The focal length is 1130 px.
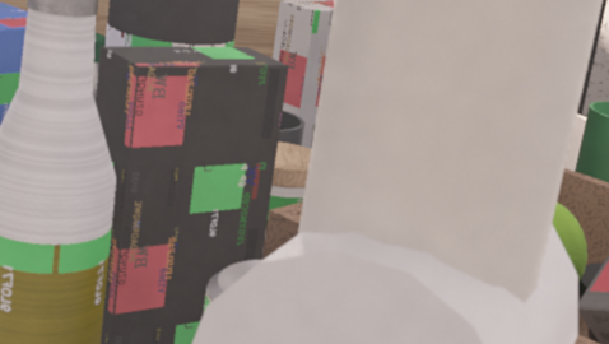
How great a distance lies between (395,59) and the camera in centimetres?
24.6

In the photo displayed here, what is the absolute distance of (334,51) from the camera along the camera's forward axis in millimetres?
262

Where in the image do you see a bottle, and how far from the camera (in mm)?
(42, 242), 505 mm

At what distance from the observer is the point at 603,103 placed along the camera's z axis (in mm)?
1004

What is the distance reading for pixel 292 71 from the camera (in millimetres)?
949

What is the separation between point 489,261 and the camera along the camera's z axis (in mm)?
257

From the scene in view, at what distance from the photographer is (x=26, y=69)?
502 mm

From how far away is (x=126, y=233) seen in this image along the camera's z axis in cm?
59.2

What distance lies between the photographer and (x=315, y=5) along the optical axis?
3.103 feet

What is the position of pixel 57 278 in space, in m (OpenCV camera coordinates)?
(-0.110, 0.048, 0.513)
